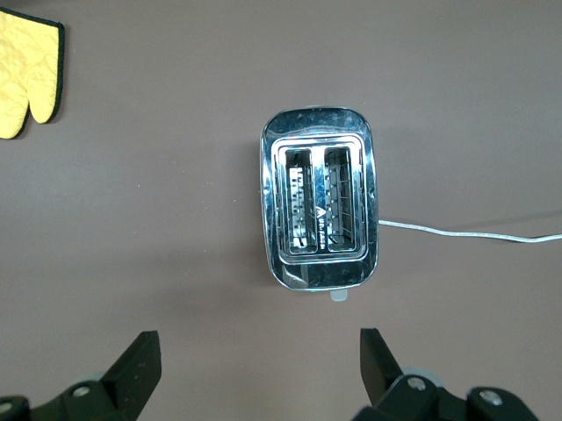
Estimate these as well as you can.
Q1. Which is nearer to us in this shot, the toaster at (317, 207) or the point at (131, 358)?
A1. the point at (131, 358)

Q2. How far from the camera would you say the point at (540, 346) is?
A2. 647 millimetres

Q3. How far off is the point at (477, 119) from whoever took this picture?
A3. 621 millimetres

